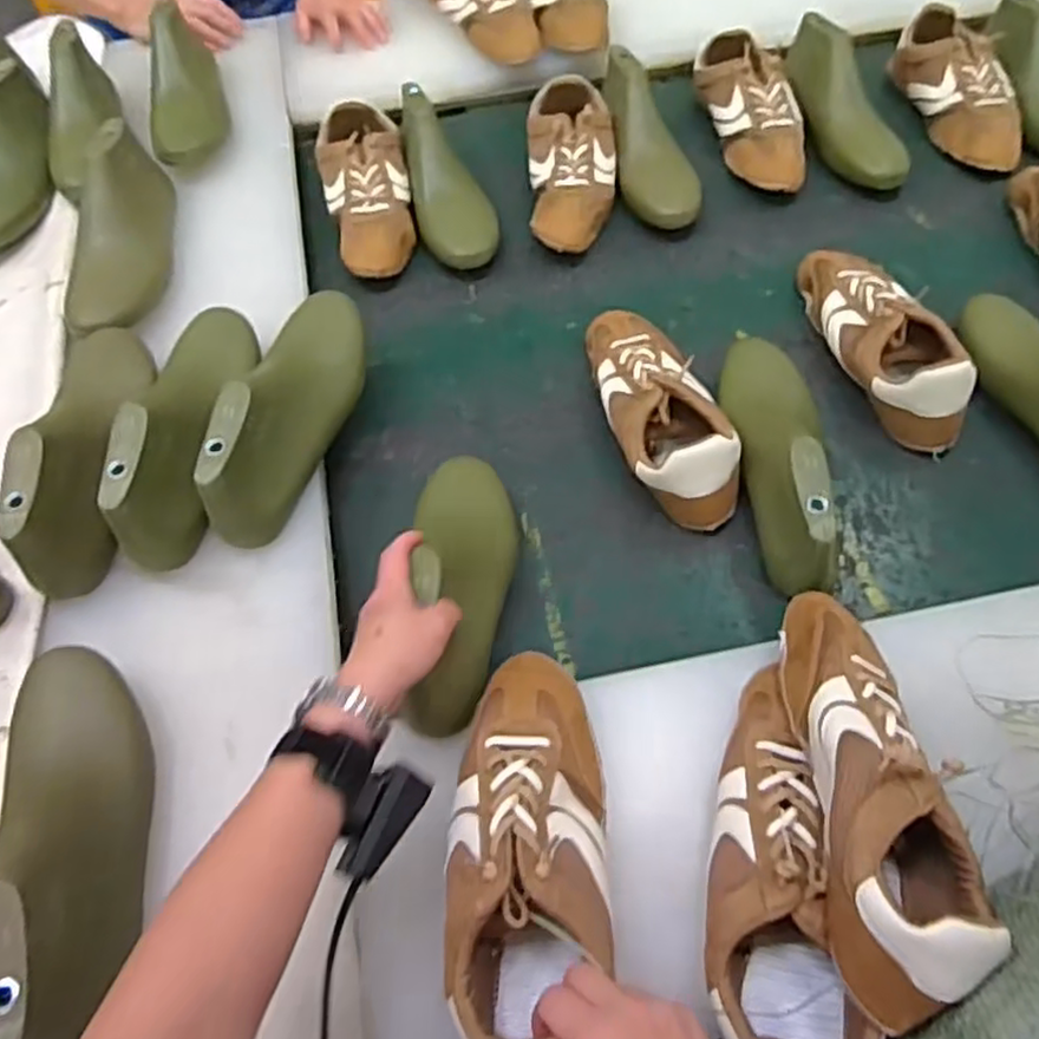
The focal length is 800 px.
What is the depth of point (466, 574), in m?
0.577
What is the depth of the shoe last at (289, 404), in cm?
69.2
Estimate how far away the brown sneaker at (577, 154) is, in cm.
94.1
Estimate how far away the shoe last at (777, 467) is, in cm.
69.9
